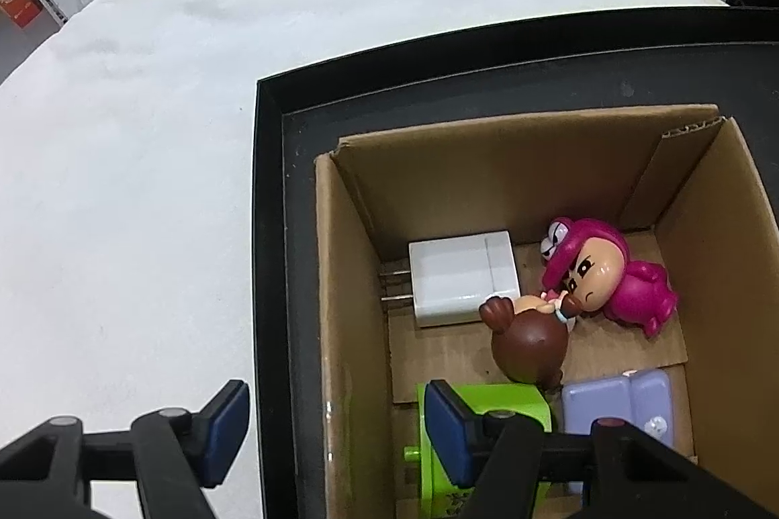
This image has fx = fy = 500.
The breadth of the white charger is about 4.4 centimeters.
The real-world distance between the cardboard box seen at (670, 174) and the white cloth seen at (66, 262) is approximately 36.1 centimeters.
